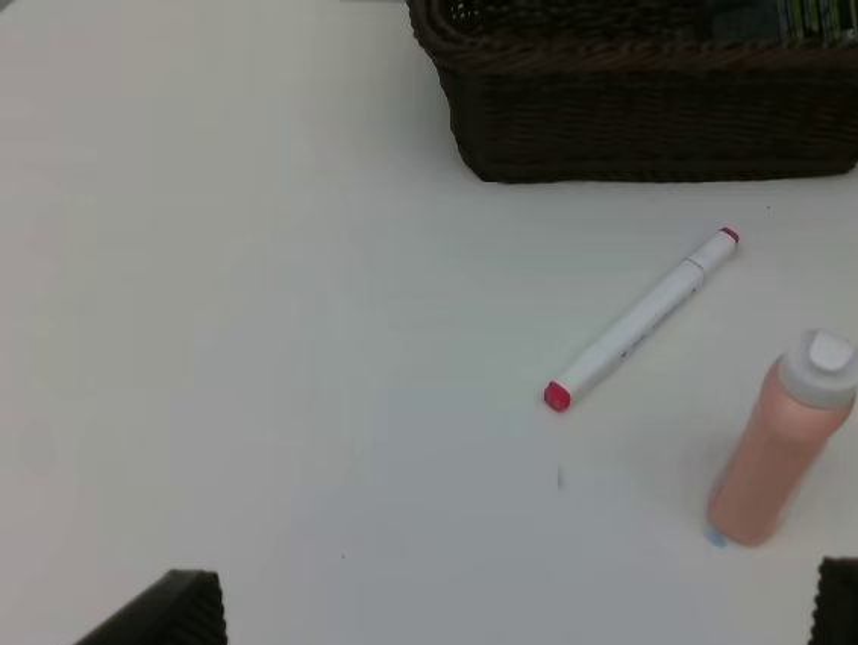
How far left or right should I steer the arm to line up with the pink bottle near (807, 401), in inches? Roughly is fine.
right 4 in
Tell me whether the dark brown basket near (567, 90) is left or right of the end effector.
right
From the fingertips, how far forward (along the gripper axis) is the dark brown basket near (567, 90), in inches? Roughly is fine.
14 in
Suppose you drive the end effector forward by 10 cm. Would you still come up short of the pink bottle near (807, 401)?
yes
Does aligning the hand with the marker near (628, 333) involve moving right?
yes
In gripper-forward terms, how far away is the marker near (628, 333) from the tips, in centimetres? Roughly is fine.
32 cm
